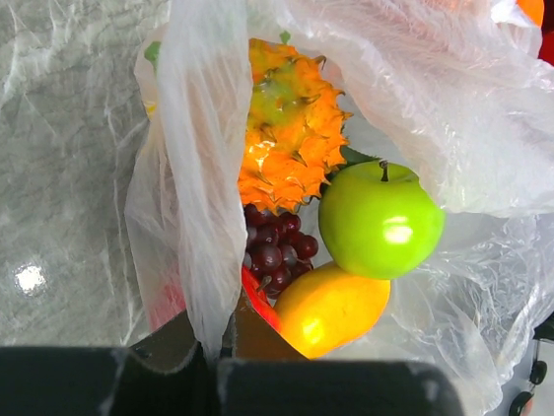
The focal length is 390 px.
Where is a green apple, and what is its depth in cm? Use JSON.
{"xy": [380, 222], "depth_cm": 23.7}
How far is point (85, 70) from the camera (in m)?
0.237
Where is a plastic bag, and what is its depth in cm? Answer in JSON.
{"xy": [456, 104], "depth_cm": 19.3}
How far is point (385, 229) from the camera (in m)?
0.237
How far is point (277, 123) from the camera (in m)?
0.209
